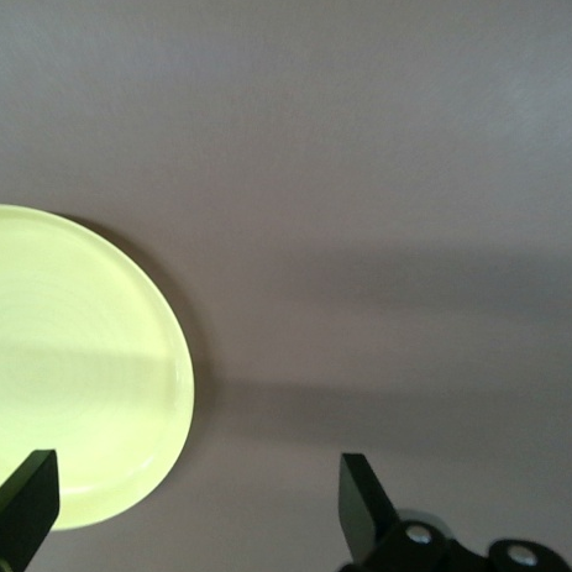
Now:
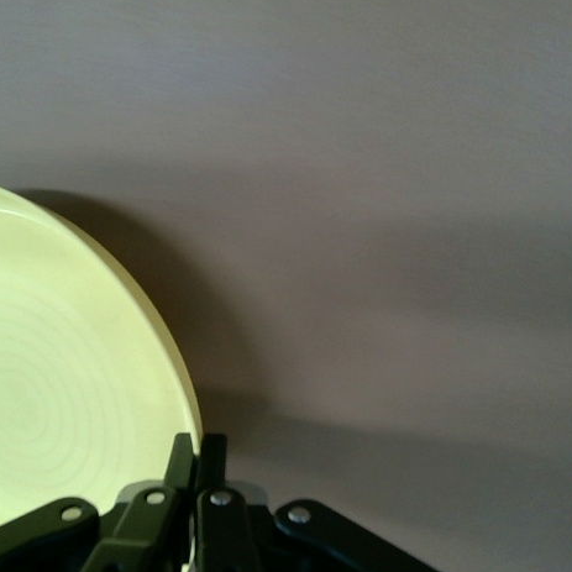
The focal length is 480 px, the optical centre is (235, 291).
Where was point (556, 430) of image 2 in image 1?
[368, 346]
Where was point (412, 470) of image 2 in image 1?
[288, 384]
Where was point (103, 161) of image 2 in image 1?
[70, 184]
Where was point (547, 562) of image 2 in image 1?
[371, 433]
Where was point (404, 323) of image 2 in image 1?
[276, 286]
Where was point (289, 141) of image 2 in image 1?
[200, 173]
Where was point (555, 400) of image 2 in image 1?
[365, 328]
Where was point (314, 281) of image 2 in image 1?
[219, 262]
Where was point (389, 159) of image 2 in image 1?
[261, 184]
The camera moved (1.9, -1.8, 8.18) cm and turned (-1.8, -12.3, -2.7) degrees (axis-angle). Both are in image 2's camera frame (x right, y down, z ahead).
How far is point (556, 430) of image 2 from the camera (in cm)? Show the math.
In image 1: (368, 346)
Lens distortion: small
With the camera's turn undone = (368, 346) rotated by (1.8, 12.3, 2.7) degrees = (484, 344)
Parallax in y = 344 - 430 = -86 px
Pixels from centre = 344 - 291 = 53 px
Depth = (focal length * move down - pixels from centre * move ahead) / parallax = (480 * (-1.8) - 53 * 8.18) / (-86) = (-864 - 433.54) / (-86) = -1297.54 / (-86) = 15.1 cm
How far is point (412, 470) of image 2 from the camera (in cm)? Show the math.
In image 1: (288, 384)
Lens distortion: small
With the camera's turn undone = (288, 384) rotated by (1.8, 12.3, 2.7) degrees = (391, 377)
Parallax in y = 377 - 470 = -93 px
Pixels from centre = 377 - 291 = 86 px
Depth = (focal length * move down - pixels from centre * move ahead) / parallax = (480 * (-1.8) - 86 * 8.18) / (-93) = (-864 - 703.48) / (-93) = -1567.48 / (-93) = 16.9 cm
